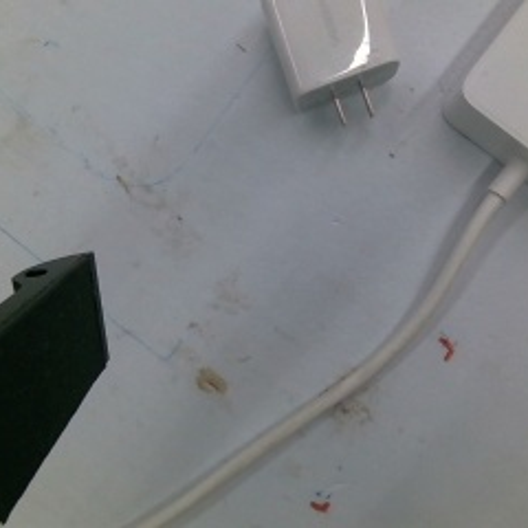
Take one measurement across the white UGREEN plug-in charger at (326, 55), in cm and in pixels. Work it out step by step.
True span ≈ 4.5 cm
Opposite edges: (285, 67), (390, 37)
Span in the image = √((390 − 285)² + (67 − 37)²) = 109 px
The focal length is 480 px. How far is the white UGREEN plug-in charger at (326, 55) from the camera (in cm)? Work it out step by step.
Depth = focal length × true span / span in the image = 480 × 4.5 / 109 = 19.8 cm
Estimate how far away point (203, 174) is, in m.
0.23
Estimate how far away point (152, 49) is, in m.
0.23
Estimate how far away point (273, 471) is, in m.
0.23
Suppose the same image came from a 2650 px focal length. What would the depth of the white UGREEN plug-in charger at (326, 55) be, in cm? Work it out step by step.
Depth = focal length × true span / span in the image = 2650 × 4.5 / 109 = 109.4 cm
